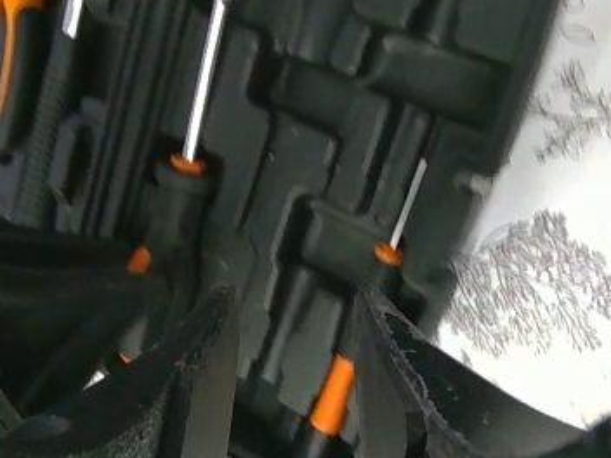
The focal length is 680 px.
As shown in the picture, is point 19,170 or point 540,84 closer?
point 540,84

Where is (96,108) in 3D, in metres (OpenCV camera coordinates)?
(-0.096, -0.055, 0.310)

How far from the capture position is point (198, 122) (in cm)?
27.4

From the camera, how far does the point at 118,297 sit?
0.818ft

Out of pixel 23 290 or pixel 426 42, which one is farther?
pixel 426 42

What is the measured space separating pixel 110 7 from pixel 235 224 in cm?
11.0

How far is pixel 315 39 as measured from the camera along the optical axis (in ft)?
0.844

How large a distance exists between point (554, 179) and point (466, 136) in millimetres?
40

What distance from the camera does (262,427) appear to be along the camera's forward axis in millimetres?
285

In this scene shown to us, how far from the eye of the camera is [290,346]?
271 mm

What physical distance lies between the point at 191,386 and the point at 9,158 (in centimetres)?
29.1

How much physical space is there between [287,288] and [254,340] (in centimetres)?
2.7

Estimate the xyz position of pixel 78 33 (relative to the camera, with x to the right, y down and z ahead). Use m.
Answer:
(-0.102, -0.088, 0.303)

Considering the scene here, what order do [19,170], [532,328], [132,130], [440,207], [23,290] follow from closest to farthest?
1. [23,290]
2. [440,207]
3. [532,328]
4. [132,130]
5. [19,170]

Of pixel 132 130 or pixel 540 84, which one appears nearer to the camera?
pixel 540 84

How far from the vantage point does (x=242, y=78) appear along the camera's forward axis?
0.872 ft

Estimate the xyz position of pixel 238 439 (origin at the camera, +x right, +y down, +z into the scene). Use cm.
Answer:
(-2.8, 8.8, 28.5)

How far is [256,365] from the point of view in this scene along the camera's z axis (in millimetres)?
282

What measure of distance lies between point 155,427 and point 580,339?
0.671 ft

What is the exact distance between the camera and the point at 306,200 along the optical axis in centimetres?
26.2

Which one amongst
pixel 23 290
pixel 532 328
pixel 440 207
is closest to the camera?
pixel 23 290

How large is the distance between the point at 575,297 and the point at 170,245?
0.522 feet

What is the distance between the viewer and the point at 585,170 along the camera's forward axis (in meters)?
0.236
